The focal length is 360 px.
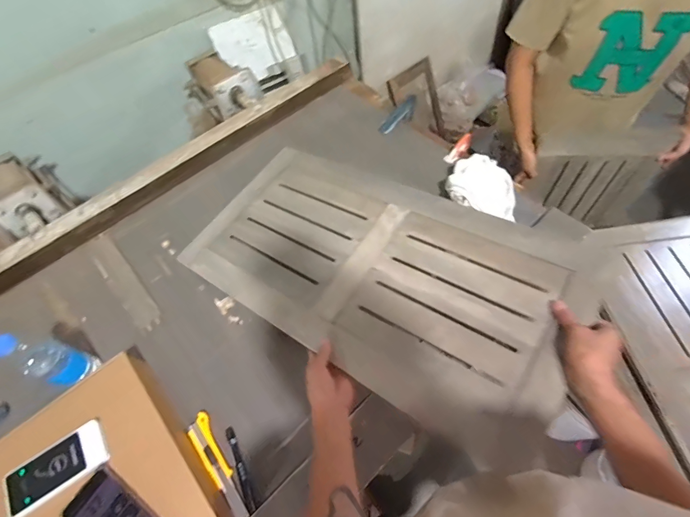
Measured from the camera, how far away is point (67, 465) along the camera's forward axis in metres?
0.551

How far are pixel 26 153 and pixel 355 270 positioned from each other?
4.705 feet

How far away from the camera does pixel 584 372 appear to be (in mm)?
478

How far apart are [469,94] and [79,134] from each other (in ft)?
6.315

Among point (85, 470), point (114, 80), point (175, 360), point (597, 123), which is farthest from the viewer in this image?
point (114, 80)

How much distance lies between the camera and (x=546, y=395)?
500 millimetres

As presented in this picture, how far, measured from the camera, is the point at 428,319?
60.3 cm

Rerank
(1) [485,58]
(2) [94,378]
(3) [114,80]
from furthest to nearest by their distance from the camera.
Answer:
(1) [485,58]
(3) [114,80]
(2) [94,378]

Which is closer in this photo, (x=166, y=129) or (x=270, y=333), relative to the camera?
(x=270, y=333)

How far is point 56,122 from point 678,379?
201.5 cm

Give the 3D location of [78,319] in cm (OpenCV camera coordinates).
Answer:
(-57.6, 13.2, 78.0)

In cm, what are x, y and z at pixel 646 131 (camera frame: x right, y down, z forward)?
(83.9, -35.5, 100.3)

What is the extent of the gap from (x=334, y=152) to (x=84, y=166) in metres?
1.154

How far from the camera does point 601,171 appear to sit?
3.658ft

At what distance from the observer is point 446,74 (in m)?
1.928

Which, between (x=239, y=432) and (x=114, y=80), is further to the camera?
(x=114, y=80)

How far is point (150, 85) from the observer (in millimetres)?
1477

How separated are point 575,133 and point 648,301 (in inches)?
19.47

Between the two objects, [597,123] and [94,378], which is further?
[597,123]

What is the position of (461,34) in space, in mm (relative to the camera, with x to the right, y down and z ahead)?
(614, -1181, 1898)

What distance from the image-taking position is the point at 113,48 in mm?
1378

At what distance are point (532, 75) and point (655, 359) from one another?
0.732m

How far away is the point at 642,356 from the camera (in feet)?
2.381
